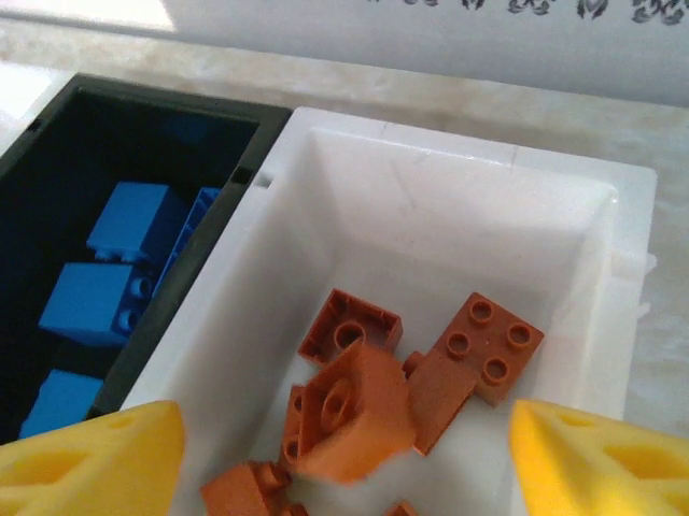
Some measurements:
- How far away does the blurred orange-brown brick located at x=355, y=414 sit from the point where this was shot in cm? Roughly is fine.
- roughly 13 centimeters
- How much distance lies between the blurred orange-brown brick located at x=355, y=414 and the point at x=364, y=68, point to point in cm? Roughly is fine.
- roughly 23 centimeters
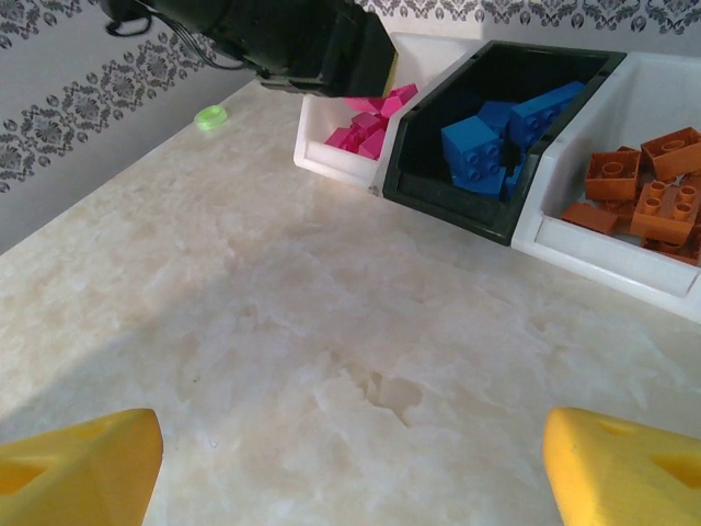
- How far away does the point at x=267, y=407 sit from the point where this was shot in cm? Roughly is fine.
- roughly 30 centimeters
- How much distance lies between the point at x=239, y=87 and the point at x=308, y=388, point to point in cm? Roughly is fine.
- roughly 62 centimeters
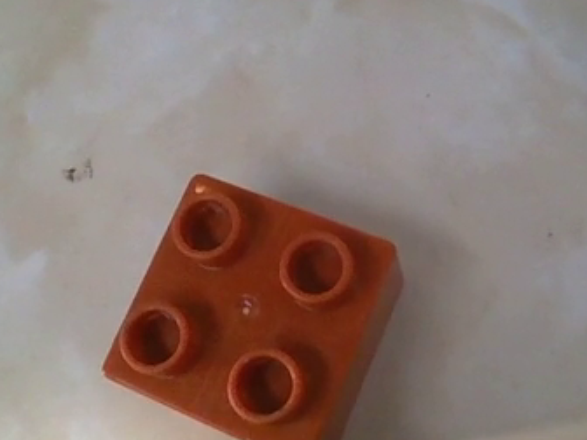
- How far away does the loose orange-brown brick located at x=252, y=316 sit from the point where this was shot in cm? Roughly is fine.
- roughly 9 centimeters
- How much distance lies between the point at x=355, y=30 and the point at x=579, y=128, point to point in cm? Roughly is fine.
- roughly 4 centimeters
